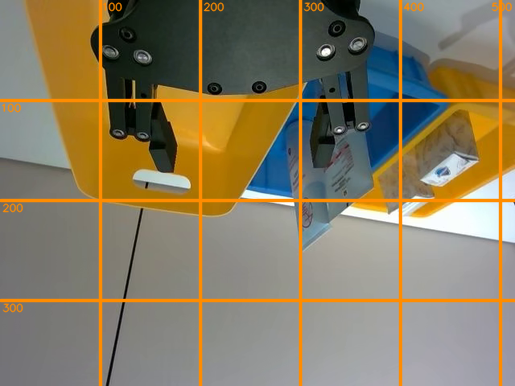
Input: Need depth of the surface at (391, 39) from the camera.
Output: Roughly 35 centimeters.
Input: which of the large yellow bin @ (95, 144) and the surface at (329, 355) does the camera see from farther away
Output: The surface at (329, 355).
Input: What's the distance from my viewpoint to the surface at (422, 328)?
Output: Roughly 62 centimeters.
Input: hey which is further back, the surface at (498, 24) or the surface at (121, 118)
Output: The surface at (498, 24).
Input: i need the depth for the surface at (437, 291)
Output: Roughly 68 centimeters.
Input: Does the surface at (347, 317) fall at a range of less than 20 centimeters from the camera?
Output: No.
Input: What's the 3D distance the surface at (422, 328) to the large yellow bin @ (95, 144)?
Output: Roughly 66 centimeters.
